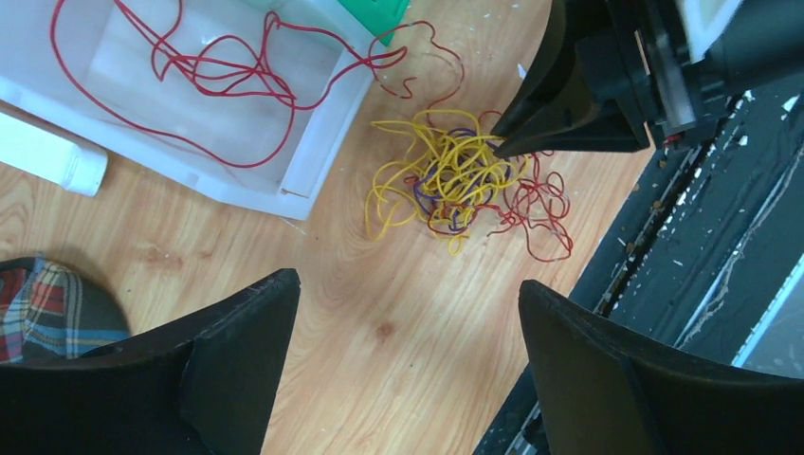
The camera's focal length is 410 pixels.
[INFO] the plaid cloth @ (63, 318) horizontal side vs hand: Left
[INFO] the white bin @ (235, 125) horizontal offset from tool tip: Left 12.0 cm
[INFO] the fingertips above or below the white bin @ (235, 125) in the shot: Below
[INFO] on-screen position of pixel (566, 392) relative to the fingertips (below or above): Below
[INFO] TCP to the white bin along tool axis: 14.8 cm
